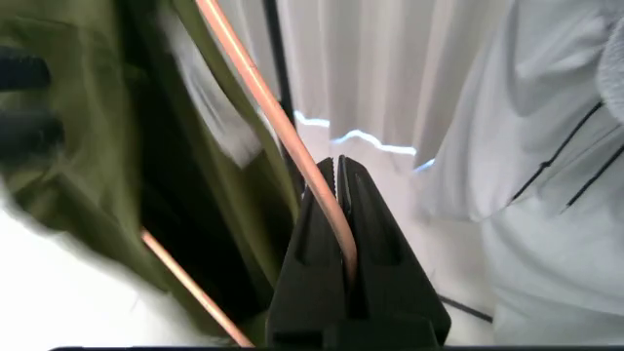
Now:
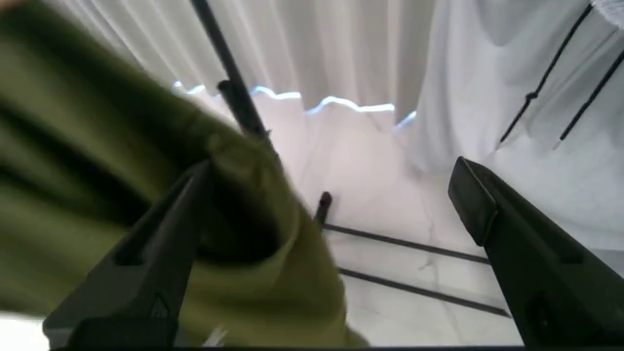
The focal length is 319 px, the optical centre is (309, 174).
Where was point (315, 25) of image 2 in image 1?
[354, 64]
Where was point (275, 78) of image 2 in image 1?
[308, 103]
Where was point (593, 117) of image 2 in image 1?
[596, 192]
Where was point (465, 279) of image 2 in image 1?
[459, 330]
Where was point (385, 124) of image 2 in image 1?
[404, 166]
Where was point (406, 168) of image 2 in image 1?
[417, 211]
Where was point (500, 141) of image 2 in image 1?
[512, 199]
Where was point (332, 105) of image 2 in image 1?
[357, 139]
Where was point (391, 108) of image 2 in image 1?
[412, 152]
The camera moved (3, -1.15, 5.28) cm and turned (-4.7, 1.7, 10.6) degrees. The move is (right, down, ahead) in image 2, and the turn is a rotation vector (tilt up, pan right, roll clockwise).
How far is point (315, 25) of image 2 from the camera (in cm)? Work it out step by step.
In image 1: (354, 64)
Lens distortion: small
Without the rotation = (354, 64) rotated by (4.7, -1.7, -10.6) degrees = (322, 28)
Shift in x = 322 - 315 = 7 px, too small to triangulate
Estimated depth ~ 118.9 cm
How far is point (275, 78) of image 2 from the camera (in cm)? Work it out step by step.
In image 1: (308, 103)
Lens distortion: small
Without the rotation = (308, 103) rotated by (4.7, -1.7, -10.6) degrees = (283, 77)
Shift in x = 283 - 275 = 8 px, too small to triangulate
Estimated depth ~ 148.8 cm
